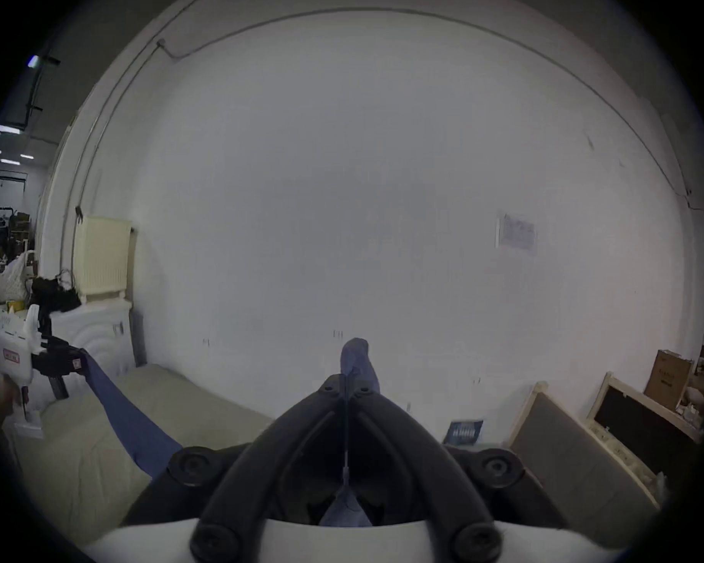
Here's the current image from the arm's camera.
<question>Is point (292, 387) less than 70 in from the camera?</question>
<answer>Yes</answer>
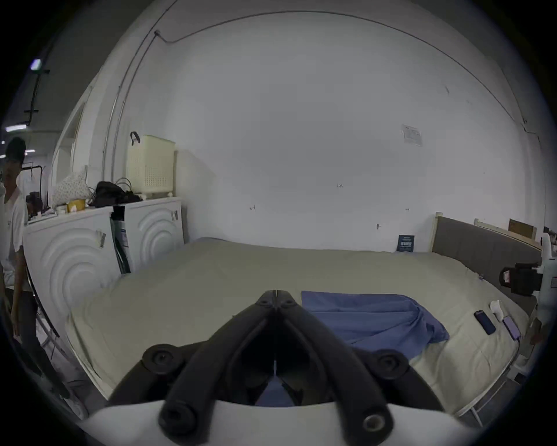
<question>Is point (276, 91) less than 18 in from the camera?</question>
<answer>No</answer>
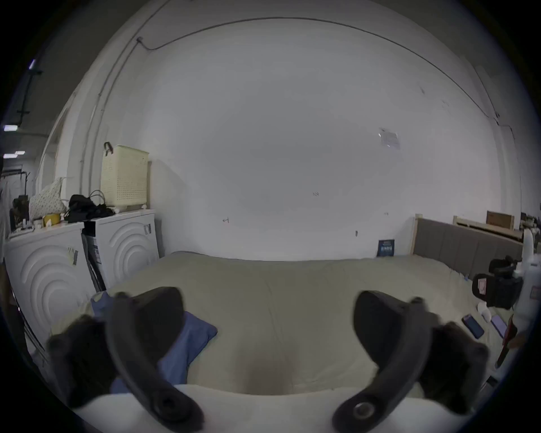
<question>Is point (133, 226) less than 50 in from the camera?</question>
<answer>Yes</answer>
